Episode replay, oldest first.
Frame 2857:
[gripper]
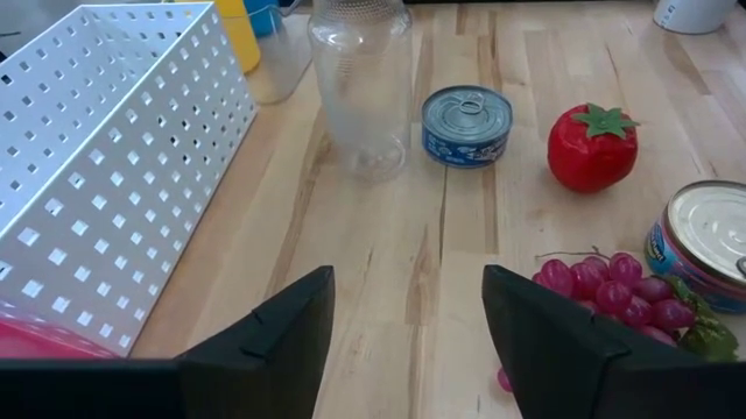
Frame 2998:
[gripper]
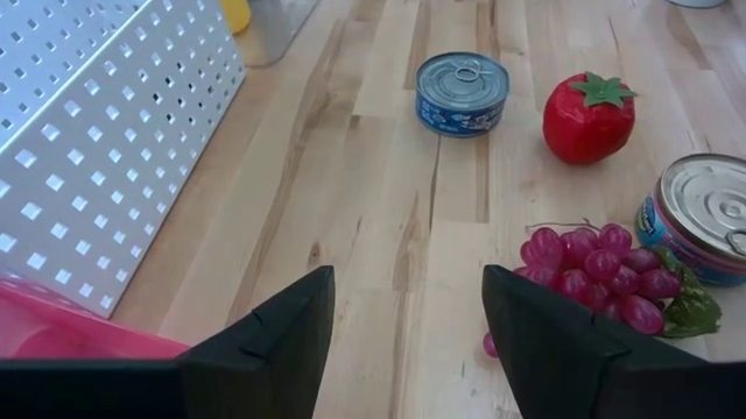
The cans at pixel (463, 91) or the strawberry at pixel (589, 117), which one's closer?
The strawberry is closer to the camera.
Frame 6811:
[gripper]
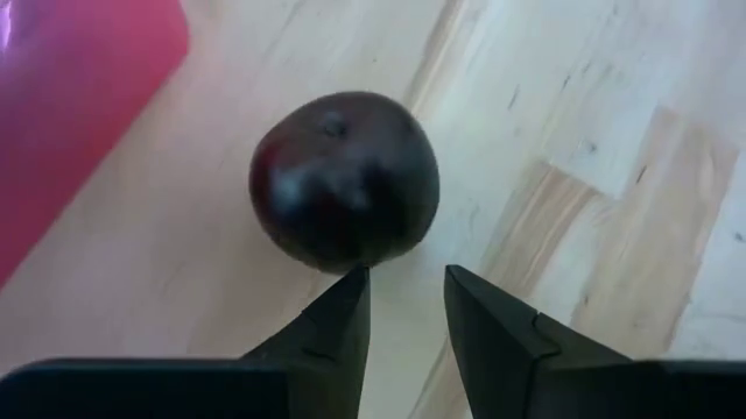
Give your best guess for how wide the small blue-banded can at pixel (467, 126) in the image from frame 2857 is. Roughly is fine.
8 centimetres, roughly.
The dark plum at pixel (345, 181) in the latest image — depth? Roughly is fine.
Looks like 10 centimetres.
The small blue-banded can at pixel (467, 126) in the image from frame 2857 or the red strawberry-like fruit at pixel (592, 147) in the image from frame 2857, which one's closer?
The red strawberry-like fruit, by the look of it.
